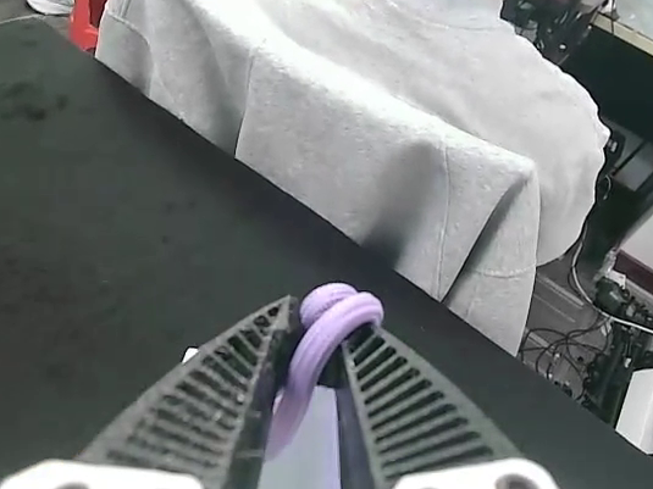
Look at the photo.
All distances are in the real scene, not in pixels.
need distance pixel <618, 326> to pixel <391, 16>
140.5 cm.

need distance pixel <551, 366> to pixel <32, 398>
139.0 cm.

need distance pixel <90, 210> to pixel <502, 173>
36.5 cm.

